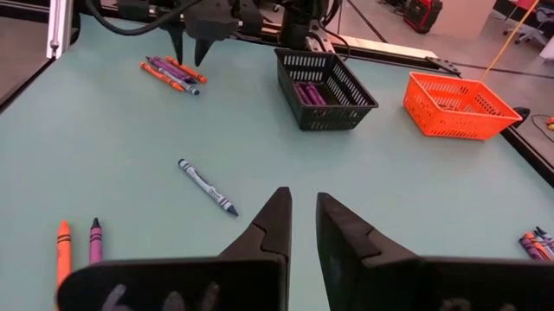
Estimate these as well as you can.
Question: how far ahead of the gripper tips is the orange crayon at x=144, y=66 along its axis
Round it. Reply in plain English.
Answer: Moving straight along its axis, the tool tip reaches the level of the orange crayon at x=144, y=66 after 34 centimetres.

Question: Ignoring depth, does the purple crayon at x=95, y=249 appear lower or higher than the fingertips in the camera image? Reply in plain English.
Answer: In the camera image, the purple crayon at x=95, y=249 appears lower than the fingertips.

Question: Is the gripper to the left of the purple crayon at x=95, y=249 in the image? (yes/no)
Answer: no

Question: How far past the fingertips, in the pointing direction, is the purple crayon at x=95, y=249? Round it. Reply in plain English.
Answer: The fingertips would come level with the purple crayon at x=95, y=249 after a forward move of 8 centimetres.

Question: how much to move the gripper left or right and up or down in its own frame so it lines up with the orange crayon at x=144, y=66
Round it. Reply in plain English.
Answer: The sideways and vertical offset from the gripper's axis to the orange crayon at x=144, y=66 is 21 centimetres to the left and 4 centimetres up.

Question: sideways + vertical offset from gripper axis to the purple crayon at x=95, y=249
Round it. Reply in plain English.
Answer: The sideways and vertical offset from the gripper's axis to the purple crayon at x=95, y=249 is 16 centimetres to the left and 9 centimetres down.

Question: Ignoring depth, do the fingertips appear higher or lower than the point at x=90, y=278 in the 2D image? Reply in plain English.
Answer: The fingertips are higher in the 2D image.

